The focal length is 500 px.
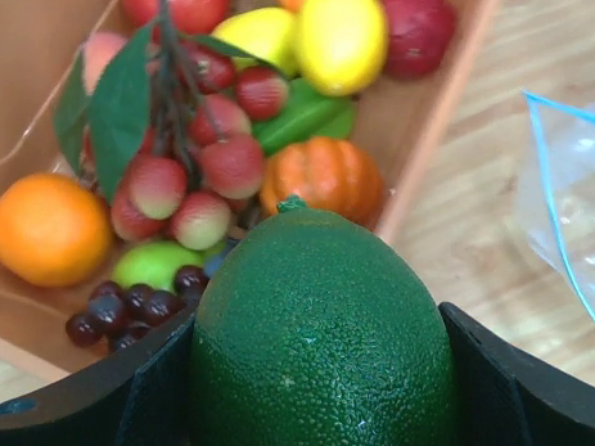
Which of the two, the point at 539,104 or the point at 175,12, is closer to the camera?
the point at 175,12

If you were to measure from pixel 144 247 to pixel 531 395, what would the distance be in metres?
0.279

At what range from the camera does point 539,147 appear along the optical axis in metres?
0.417

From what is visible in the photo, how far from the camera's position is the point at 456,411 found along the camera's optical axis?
104mm

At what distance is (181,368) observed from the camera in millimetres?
108

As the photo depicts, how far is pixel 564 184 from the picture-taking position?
408 millimetres

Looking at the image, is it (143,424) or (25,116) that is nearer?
(143,424)

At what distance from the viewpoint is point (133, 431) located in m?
0.082

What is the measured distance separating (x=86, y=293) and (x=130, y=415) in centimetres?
30.7

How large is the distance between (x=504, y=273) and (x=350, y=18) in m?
0.227

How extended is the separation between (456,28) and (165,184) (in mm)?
235

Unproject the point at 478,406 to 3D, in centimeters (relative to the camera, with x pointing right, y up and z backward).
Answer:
(3.6, -3.7, -9.7)

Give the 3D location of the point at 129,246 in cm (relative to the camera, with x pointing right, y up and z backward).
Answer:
(-12.0, -1.7, -36.6)

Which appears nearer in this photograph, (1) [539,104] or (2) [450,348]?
(2) [450,348]

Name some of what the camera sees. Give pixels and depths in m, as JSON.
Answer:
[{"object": "dark green avocado-like fruit", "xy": [321, 381], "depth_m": 0.093}, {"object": "orange basket", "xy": [450, 98], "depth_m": 0.250}, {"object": "leaf", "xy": [121, 107], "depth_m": 0.267}]

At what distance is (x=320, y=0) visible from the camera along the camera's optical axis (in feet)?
1.078

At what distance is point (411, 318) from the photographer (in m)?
0.105

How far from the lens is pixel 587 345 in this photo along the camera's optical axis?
0.375 m
